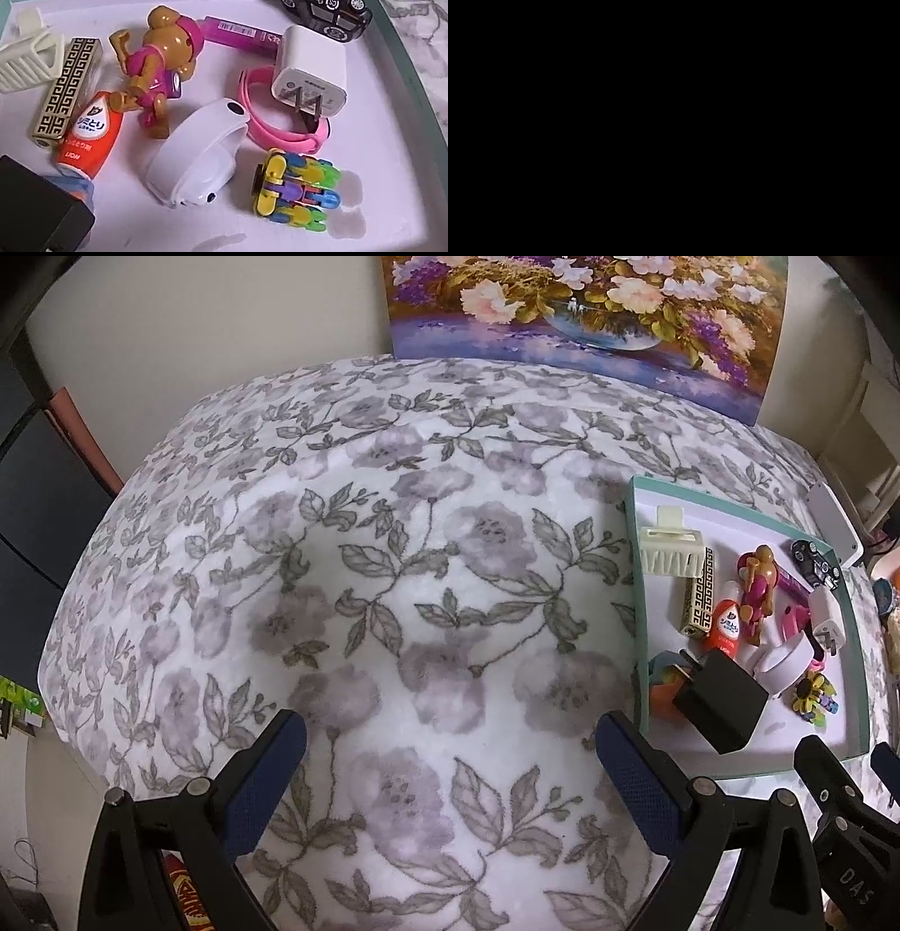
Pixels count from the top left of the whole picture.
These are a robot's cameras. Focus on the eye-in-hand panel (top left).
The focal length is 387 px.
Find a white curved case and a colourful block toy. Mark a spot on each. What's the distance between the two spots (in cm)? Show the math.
White curved case: at (197, 154), depth ≈ 18.2 cm
Colourful block toy: at (295, 196), depth ≈ 18.2 cm
Difference in the image plane ≈ 5.2 cm
Depth difference = 18.2 - 18.2 = 0.0 cm
Total distance = sqrt(difference in the image plane^2 + depth difference^2) = sqrt(5.2^2 + 0.0^2) = 5.2 cm
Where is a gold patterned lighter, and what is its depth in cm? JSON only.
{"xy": [68, 95], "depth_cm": 23.1}
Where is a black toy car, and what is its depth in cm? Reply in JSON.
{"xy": [326, 7], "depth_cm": 25.6}
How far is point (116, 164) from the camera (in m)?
0.23
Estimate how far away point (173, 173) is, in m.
0.18
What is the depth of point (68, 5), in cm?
28.4
